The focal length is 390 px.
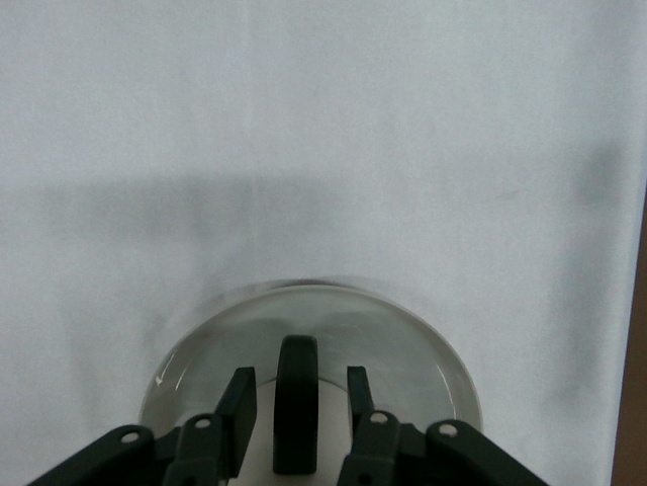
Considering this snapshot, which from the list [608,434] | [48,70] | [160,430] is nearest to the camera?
[48,70]

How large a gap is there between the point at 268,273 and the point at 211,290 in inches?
1.28

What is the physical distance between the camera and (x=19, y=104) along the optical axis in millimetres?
193

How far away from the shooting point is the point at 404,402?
0.22 m

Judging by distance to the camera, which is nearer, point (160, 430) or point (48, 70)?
point (48, 70)

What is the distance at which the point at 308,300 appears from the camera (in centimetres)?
21.1

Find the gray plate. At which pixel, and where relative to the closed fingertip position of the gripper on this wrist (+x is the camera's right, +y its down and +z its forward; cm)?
[403, 343], offset (5.4, -0.5, 5.1)

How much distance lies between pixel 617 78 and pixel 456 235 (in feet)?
0.37

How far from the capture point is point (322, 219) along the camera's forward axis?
208 millimetres

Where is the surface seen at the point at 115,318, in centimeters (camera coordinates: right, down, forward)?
(-11.7, 4.1, 21.6)

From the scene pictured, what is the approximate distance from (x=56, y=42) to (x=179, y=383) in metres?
0.18

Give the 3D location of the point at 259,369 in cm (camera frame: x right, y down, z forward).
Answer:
(-3.7, 6.8, 21.4)

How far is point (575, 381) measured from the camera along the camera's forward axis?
231 millimetres

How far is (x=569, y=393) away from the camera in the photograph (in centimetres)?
23.3

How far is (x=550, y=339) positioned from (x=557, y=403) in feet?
0.14

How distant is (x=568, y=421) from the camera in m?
0.24

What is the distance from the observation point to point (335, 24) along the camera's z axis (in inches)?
7.45

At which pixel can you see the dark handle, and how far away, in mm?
[296, 406], 156 mm

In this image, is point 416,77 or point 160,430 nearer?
point 416,77
